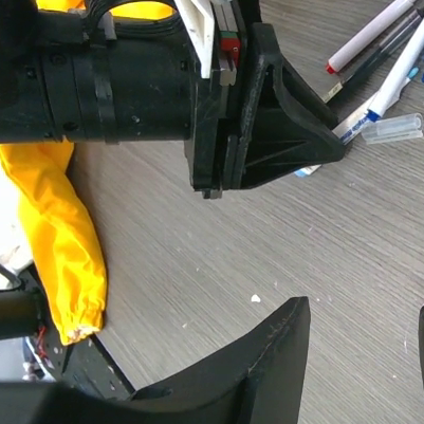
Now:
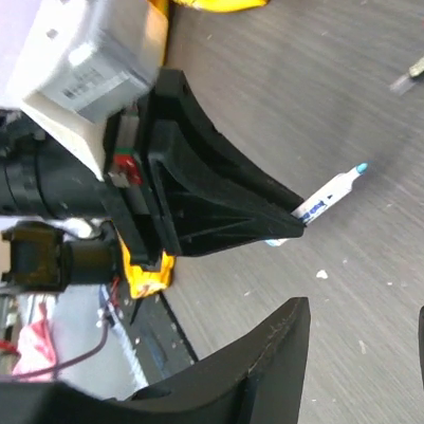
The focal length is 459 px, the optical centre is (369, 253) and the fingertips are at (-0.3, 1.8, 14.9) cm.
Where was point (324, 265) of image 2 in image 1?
[256, 290]
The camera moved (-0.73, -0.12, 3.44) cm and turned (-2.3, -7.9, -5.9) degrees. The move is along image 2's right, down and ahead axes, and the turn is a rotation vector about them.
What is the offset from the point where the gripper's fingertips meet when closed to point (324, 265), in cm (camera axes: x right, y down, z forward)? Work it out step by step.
In image 1: (256, 290)
Lens distortion: small
With the camera's turn undone = (256, 290) rotated by (2.3, 7.9, 5.9) degrees = (319, 263)
Parallax in x = 319 - 324 = -5 px, too small to triangulate
Depth by eye: about 34.5 cm
Right of the camera = (x - centre x) * depth / focal length = (324 - 369) * 34.5 / 459 = -3.4 cm
Down from the camera = (y - centre y) * depth / focal length = (265 - 253) * 34.5 / 459 = 0.9 cm
Offset = (right, down, depth) - fingertips = (-3.4, 0.9, 34.5) - (-0.3, 1.8, 14.9) = (-3.1, -0.9, 19.6) cm
Between the fingers? no
